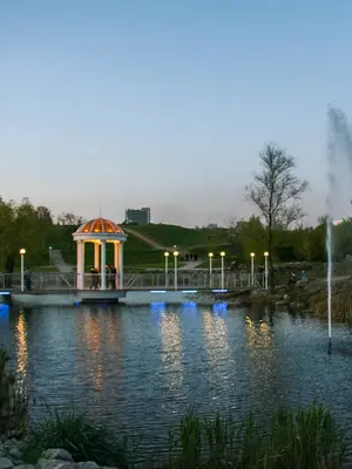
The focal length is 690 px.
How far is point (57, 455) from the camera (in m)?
8.180
